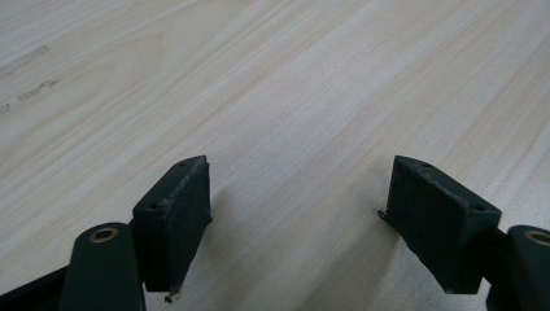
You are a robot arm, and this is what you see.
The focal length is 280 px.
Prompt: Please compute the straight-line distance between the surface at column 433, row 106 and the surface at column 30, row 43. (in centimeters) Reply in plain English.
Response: The distance separating the surface at column 433, row 106 and the surface at column 30, row 43 is roughly 21.6 centimeters.

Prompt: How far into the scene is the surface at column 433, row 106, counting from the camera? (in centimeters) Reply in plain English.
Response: The surface at column 433, row 106 is at a depth of 12.9 centimeters.

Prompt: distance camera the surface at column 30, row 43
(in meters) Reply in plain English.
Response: The camera sees the surface at column 30, row 43 at a depth of 0.157 meters.

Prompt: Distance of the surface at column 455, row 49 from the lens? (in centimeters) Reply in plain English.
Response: The surface at column 455, row 49 sits 14.3 centimeters from the camera.

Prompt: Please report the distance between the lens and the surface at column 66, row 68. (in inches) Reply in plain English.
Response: The surface at column 66, row 68 has a depth from the camera of 5.8 inches.

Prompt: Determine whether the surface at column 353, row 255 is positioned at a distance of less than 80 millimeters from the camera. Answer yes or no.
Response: no

